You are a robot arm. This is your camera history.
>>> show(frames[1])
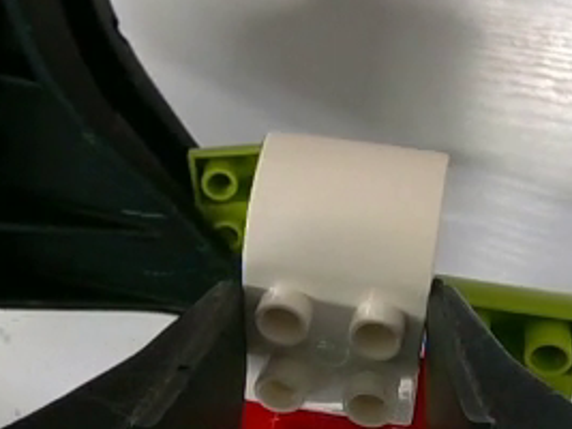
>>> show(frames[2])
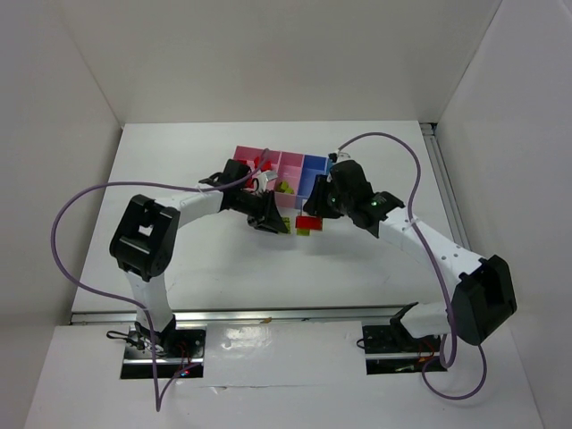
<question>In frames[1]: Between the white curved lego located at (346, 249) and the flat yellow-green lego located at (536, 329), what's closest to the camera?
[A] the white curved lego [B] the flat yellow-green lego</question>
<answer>[A]</answer>
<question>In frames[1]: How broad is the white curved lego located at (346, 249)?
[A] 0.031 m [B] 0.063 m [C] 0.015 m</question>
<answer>[A]</answer>
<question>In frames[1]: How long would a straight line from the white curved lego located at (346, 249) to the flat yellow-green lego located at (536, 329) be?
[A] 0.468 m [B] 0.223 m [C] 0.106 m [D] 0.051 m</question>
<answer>[D]</answer>
